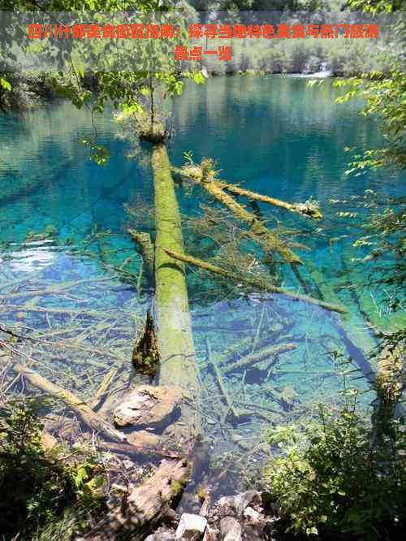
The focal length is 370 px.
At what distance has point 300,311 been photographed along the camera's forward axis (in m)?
6.99

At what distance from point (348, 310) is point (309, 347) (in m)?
1.35

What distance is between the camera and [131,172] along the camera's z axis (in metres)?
15.2

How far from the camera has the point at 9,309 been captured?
6.59 metres

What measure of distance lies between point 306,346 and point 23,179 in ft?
40.7

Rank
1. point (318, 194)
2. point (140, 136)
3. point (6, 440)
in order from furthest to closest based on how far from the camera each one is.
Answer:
1. point (140, 136)
2. point (318, 194)
3. point (6, 440)

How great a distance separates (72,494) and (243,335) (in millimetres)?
3740

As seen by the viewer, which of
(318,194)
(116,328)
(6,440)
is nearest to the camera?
(6,440)

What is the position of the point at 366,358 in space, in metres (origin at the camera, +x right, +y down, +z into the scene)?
(2.48, 1.33, 5.65)

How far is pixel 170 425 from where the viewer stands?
464 cm

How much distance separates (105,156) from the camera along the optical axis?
13.6 feet

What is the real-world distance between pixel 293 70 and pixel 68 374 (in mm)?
68410

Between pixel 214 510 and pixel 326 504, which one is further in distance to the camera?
pixel 214 510

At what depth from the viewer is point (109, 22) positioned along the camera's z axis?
3.55 m

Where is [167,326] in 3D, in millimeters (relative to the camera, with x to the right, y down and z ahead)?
(-581, 914, 6129)

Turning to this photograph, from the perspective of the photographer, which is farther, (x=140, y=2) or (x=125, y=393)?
(x=125, y=393)

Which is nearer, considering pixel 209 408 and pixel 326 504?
pixel 326 504

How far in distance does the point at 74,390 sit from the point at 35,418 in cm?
178

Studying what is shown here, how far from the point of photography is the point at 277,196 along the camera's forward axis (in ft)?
42.0

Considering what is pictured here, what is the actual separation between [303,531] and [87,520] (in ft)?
5.59

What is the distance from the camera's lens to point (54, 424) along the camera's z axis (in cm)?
440

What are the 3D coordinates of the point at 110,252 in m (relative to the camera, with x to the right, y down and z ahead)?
(-2.24, -0.44, 9.05)

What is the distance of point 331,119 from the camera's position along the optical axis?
24.7m
